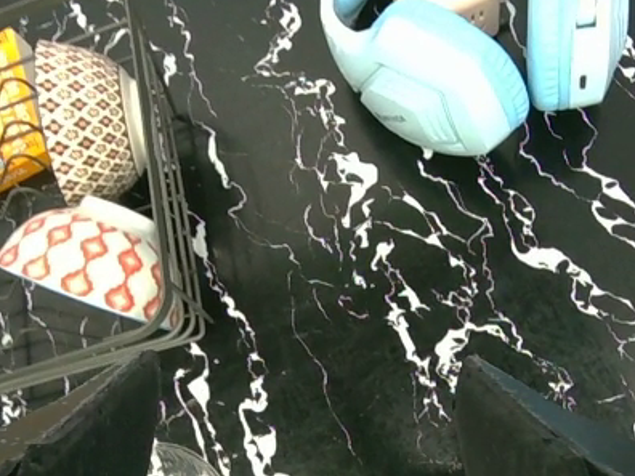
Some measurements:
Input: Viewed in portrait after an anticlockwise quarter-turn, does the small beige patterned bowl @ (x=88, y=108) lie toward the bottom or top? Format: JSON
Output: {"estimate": "bottom"}
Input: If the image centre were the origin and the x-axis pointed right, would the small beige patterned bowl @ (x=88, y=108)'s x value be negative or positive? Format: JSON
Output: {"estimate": "negative"}
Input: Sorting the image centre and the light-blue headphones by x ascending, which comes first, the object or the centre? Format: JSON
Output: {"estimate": "the centre"}
